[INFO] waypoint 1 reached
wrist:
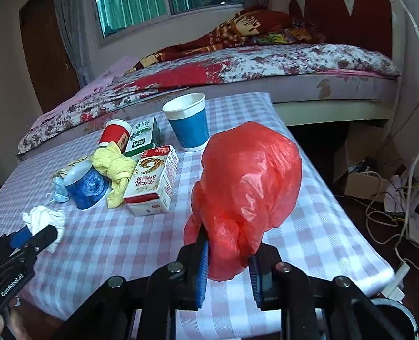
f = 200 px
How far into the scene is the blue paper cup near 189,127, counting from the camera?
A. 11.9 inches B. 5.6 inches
A. 11.9 inches

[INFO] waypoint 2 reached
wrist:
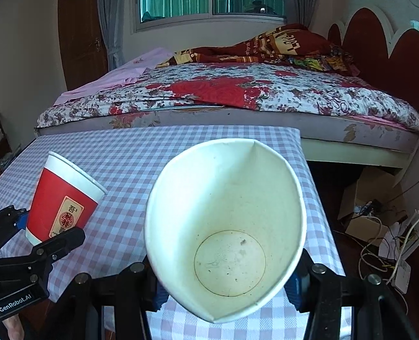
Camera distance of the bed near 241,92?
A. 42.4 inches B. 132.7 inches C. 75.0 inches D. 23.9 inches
D. 23.9 inches

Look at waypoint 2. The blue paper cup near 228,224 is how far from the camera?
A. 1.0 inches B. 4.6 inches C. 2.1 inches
B. 4.6 inches

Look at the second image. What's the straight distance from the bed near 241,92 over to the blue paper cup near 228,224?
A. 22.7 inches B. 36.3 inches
A. 22.7 inches

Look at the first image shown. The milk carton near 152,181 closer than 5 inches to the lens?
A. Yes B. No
B. No

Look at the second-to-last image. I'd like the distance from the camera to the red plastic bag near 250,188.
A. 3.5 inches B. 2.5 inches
A. 3.5 inches

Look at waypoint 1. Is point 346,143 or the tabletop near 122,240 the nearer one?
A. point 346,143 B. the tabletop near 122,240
B. the tabletop near 122,240

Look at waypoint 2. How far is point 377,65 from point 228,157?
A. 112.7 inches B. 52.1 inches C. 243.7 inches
B. 52.1 inches

